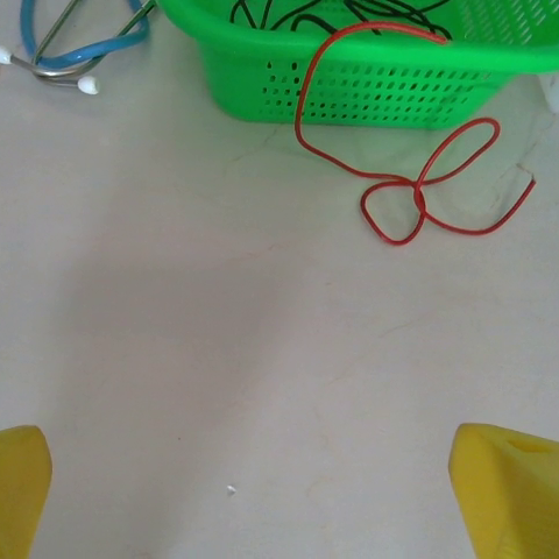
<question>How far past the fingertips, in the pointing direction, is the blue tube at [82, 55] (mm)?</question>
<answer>Approximately 278 mm.</answer>
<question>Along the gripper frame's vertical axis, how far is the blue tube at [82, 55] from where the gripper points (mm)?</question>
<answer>The up/down offset of the blue tube at [82, 55] from the tool axis, in the tool frame, is 75 mm up.</answer>
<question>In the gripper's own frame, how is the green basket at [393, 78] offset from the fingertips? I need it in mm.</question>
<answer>Move 85 mm right, 62 mm up and 222 mm forward.</answer>
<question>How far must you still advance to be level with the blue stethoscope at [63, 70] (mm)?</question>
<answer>Close to 275 mm.</answer>
